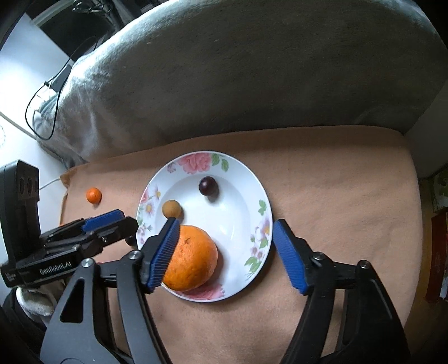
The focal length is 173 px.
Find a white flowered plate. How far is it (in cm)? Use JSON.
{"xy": [241, 207], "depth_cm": 19.4}
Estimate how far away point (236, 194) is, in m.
0.198
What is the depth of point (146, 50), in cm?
10.8
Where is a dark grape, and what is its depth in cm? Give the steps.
Pixel: (208, 186)
Opposite edges: (208, 176), (208, 196)
Apparent size = 196 - 176 = 20 px
Physical size ≈ 2.4 cm
Depth = focal length × physical size / apparent size = 173 × 2.4 / 20 = 20.8 cm
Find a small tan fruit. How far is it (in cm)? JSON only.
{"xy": [171, 208], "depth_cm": 21.2}
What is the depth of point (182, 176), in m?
0.227
